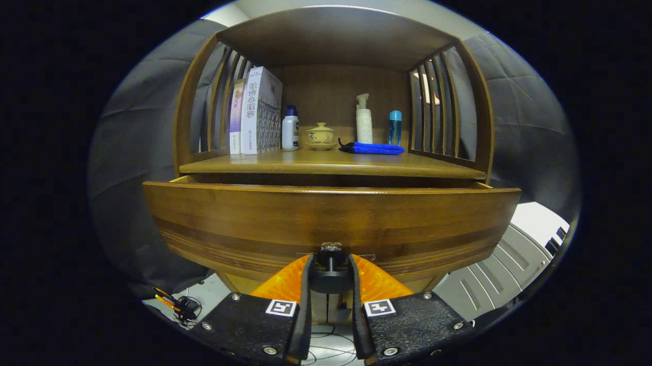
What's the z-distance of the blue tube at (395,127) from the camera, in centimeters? 41.5cm
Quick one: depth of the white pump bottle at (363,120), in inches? 16.6in
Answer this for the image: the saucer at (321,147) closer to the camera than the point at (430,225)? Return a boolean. false
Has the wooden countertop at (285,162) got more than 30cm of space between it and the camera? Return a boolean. false
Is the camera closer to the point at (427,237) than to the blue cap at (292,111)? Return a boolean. true
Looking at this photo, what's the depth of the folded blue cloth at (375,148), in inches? 14.3in
